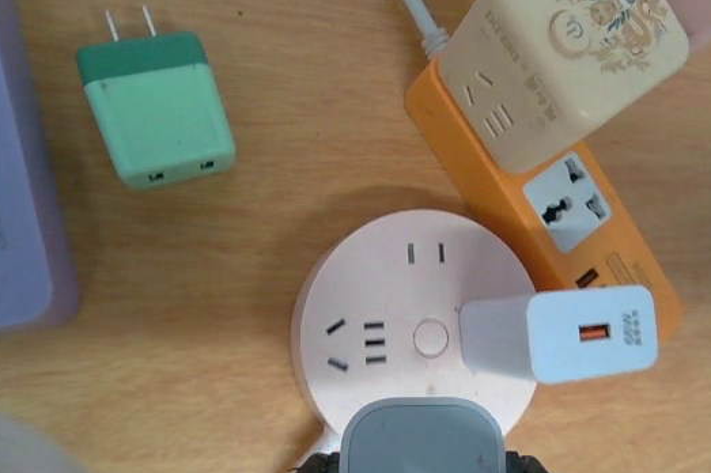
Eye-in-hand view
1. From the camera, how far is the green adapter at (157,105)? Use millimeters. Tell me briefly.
The z-distance from the camera to the green adapter at (157,105) is 180 millimeters.
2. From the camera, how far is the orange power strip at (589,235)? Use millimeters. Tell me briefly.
The z-distance from the camera to the orange power strip at (589,235) is 230 millimeters.
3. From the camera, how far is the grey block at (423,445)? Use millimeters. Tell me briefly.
The z-distance from the camera to the grey block at (423,445) is 86 millimeters.
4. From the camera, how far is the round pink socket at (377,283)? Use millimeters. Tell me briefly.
The z-distance from the camera to the round pink socket at (377,283) is 199 millimeters.
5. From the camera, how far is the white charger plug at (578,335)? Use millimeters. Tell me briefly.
The z-distance from the camera to the white charger plug at (578,335) is 168 millimeters.
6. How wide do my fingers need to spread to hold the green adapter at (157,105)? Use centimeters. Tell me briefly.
The real-world width of the green adapter at (157,105) is close to 4.1 centimeters.
